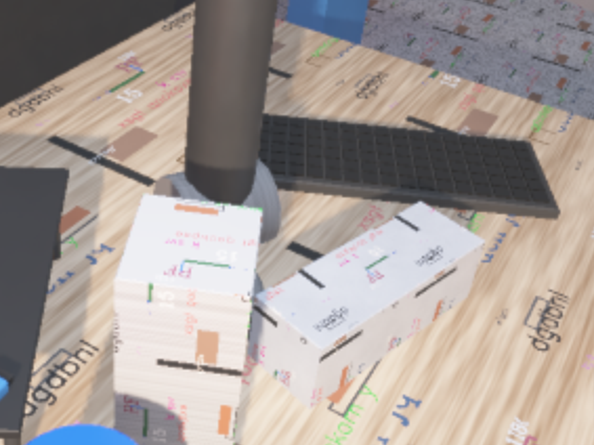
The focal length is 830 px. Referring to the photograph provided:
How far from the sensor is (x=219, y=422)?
478mm

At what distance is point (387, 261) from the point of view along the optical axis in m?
0.679

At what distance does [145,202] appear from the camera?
468mm

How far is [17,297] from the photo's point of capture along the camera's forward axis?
0.573m

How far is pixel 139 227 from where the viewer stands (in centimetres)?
45.0

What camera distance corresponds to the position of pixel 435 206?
85.8 cm

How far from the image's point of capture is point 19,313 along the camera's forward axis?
22.10 inches

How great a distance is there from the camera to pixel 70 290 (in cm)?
69.4

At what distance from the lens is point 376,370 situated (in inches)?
26.49
